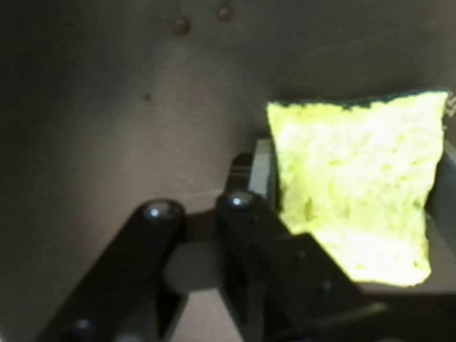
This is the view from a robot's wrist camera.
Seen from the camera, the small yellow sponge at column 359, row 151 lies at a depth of 147 millimeters.
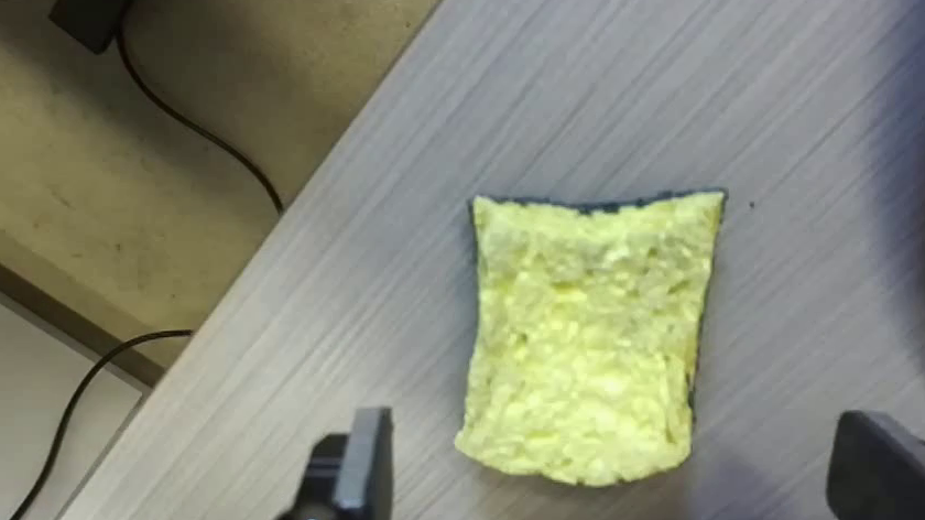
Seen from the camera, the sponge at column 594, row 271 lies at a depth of 167 millimeters.
